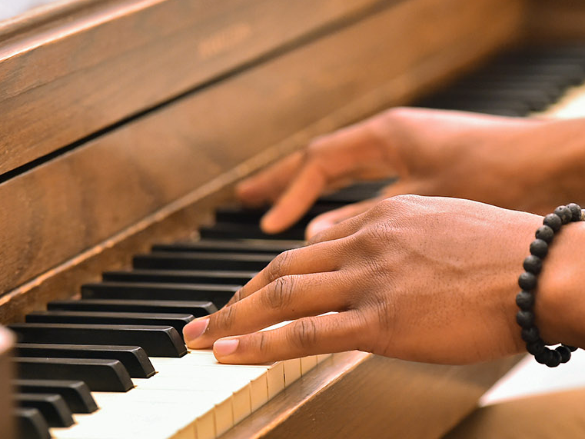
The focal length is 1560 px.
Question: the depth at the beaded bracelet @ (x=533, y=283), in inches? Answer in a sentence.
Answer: From the viewpoint of this photo, the beaded bracelet @ (x=533, y=283) is 27.9 in away.

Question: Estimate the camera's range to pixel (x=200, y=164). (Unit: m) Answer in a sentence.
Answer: The distance between the lens and pixel (x=200, y=164) is 0.959 m.

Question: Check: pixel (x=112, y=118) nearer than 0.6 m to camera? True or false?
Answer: False.

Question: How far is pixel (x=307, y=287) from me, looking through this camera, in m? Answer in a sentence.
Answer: The camera sees pixel (x=307, y=287) at a depth of 0.723 m.

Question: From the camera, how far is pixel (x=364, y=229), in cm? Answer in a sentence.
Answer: The distance between the lens and pixel (x=364, y=229) is 74.1 cm.

